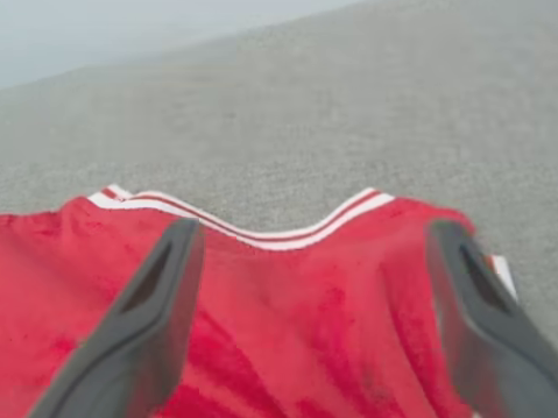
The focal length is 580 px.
3 inches: is the spot at pixel (285,288) farther than that from the camera? Return a boolean.
=> True
Give me the depth of the spot at pixel (544,416). Reply in plain English.
=> In this image, the depth of the spot at pixel (544,416) is roughly 2.7 inches.
Work out whether the spot at pixel (459,314) or the spot at pixel (308,165) is the more distant one. Reply in plain English.
=> In terms of distance to the camera, between the spot at pixel (459,314) and the spot at pixel (308,165) the larger belongs to the spot at pixel (308,165).
If you measured straight from the spot at pixel (459,314) to the spot at pixel (336,382) with a ruler, what would you get? Reply in plain English.
=> The direct distance between the spot at pixel (459,314) and the spot at pixel (336,382) works out to 3.6 inches.
I want to know how far the spot at pixel (461,73) is from the camera. Reply in plain English.
=> The camera depth at the spot at pixel (461,73) is 11.9 inches.
Guess how far the spot at pixel (120,250) is from the lens. Reply in plain English.
=> The camera is separated from the spot at pixel (120,250) by 9.7 inches.
Say the depth of the spot at pixel (336,382). Reply in plain English.
=> The spot at pixel (336,382) sits 6.6 inches from the camera.
From the spot at pixel (544,416), how far is the spot at pixel (308,165)? Reply in plain English.
=> Taking depth into account, the spot at pixel (544,416) and the spot at pixel (308,165) are 8.5 inches apart.
